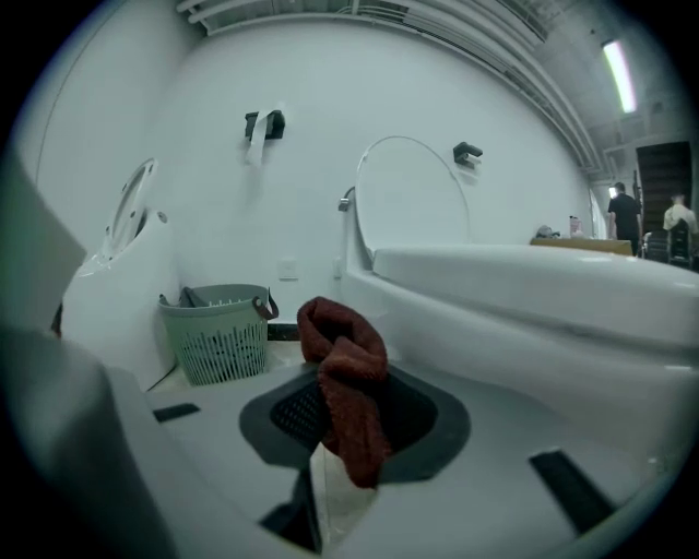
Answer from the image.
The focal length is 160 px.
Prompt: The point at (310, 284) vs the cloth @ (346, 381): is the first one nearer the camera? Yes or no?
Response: no

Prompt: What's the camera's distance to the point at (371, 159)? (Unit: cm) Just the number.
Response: 40.3

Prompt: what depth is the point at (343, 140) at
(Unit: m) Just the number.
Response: 0.672

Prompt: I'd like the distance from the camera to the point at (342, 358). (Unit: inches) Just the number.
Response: 3.2

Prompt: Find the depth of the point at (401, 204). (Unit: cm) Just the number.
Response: 40.5

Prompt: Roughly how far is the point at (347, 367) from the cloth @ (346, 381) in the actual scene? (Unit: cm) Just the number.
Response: 1.0

